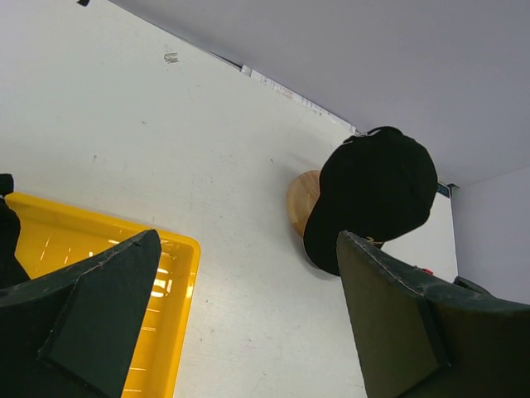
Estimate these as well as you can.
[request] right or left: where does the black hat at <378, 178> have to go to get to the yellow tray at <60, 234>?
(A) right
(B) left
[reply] (B) left
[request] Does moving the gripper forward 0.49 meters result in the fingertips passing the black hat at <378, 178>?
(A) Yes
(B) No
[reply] (A) Yes
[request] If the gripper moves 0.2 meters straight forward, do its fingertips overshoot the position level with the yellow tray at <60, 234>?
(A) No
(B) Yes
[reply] (B) Yes
